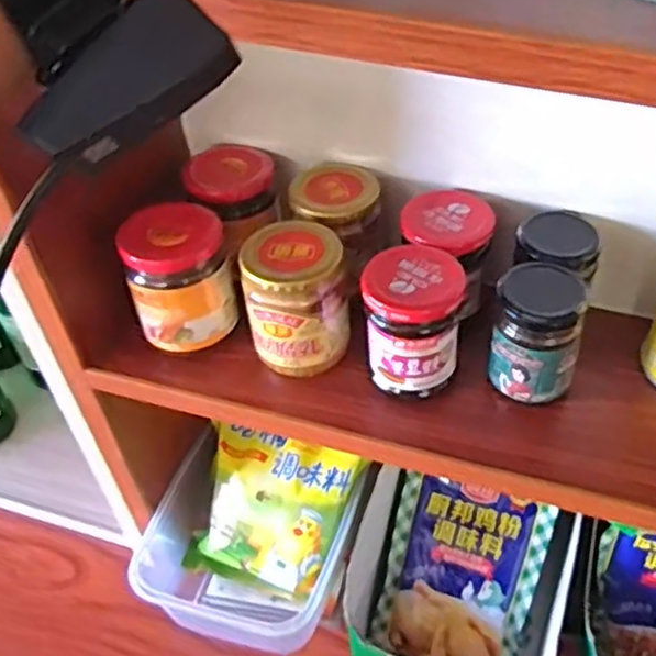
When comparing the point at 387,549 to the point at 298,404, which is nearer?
the point at 298,404

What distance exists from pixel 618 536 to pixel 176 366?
35.9 centimetres

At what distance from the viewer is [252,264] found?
46.4cm

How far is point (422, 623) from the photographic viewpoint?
62.2 cm

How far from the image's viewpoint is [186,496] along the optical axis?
0.705 metres

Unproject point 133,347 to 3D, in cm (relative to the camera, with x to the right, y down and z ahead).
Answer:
(-13.1, 1.2, 53.7)

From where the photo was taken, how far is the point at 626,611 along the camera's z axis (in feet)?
1.862

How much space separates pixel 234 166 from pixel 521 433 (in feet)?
0.932

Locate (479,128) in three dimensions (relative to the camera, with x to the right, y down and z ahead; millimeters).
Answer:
(110, -144, 499)

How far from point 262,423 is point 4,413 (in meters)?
0.420

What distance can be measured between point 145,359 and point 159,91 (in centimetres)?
31.7

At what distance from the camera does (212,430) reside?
2.308ft

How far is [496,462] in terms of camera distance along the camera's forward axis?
1.609 ft

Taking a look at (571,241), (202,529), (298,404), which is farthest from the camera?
(202,529)

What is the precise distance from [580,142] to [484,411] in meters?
0.197

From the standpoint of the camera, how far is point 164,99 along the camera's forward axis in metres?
0.252

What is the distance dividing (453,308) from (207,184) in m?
0.210

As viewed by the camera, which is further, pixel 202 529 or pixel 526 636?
pixel 202 529

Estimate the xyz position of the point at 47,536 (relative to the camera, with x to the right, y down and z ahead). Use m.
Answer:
(-0.271, 0.206, 0.793)

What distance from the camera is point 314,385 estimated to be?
0.522 meters

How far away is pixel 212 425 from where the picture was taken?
70.2cm

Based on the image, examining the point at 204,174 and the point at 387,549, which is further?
the point at 387,549

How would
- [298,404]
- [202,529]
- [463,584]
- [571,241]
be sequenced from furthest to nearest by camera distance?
[202,529] > [463,584] > [298,404] > [571,241]
